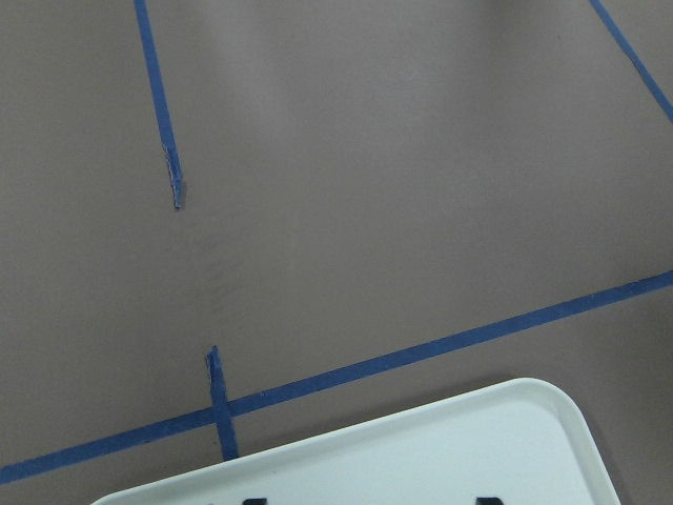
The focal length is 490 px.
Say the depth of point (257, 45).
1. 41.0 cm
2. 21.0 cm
1
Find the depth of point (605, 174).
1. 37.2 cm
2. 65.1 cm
1
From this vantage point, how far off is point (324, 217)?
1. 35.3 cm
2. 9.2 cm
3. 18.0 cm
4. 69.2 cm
1
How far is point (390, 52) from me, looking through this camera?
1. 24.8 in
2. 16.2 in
2
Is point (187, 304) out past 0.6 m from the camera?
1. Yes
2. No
2
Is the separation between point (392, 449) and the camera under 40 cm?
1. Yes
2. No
1
